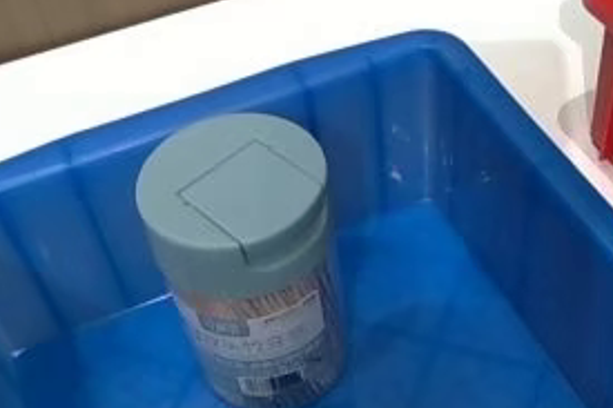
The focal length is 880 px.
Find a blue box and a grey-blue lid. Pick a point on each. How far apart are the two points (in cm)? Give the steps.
Blue box: pixel (522, 335), depth: about 27.5 cm
Grey-blue lid: pixel (230, 192), depth: about 21.1 cm
Difference in the image plane: about 9.2 cm
Depth difference = 27.5 - 21.1 = 6.4 cm
Straight-line distance = sqrt(difference in the image plane^2 + depth difference^2) = sqrt(9.2^2 + 6.4^2) = 11.2 cm
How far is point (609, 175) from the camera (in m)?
0.33
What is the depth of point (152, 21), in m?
0.41
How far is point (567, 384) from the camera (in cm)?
26.2
